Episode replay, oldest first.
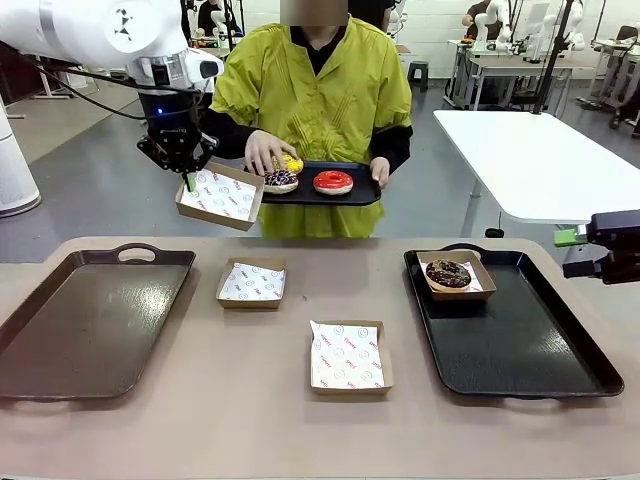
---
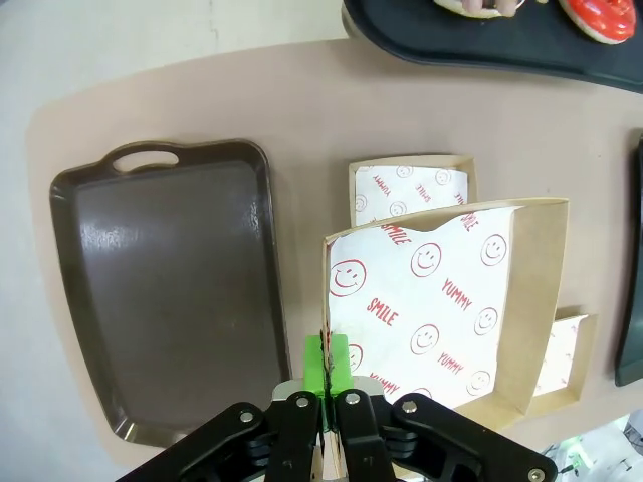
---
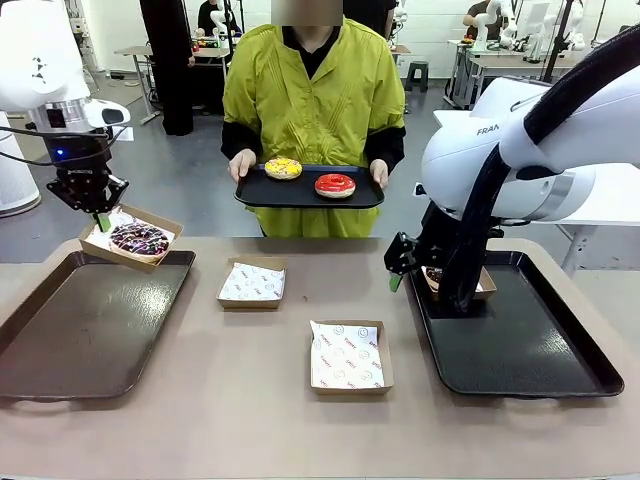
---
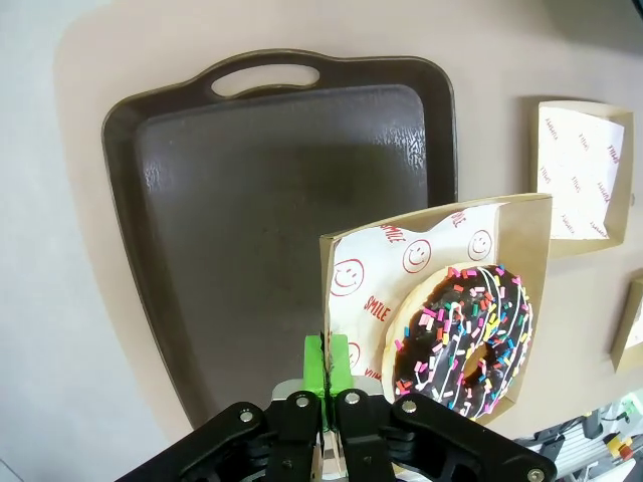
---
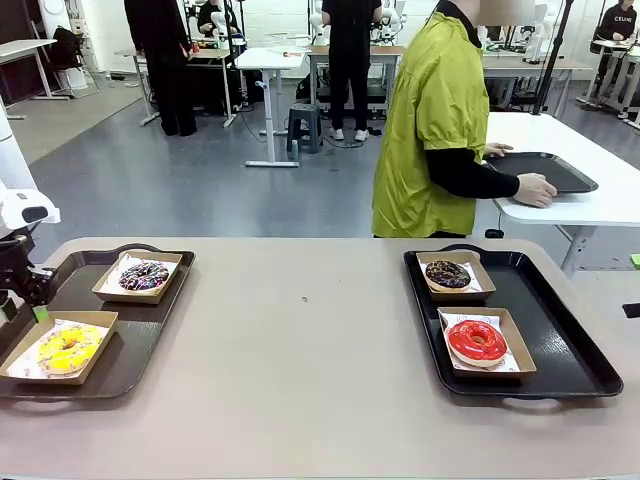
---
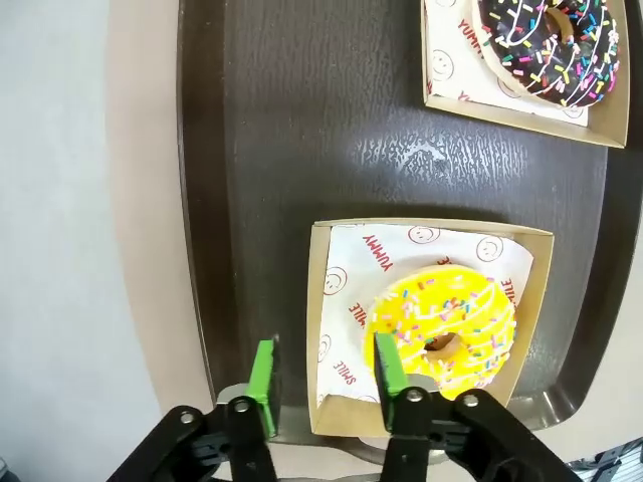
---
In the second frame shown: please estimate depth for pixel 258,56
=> 35.3 cm, roughly.
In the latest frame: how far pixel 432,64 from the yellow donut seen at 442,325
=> Around 14.1 cm, point to point.
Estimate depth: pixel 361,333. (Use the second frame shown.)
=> Around 16.3 cm.
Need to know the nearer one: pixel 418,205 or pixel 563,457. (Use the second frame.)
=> That's pixel 418,205.
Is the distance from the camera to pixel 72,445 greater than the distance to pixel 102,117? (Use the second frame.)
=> yes
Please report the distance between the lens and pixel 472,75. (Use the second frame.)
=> 35.0 cm.
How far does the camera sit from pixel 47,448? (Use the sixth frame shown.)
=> Looks like 34.3 cm.
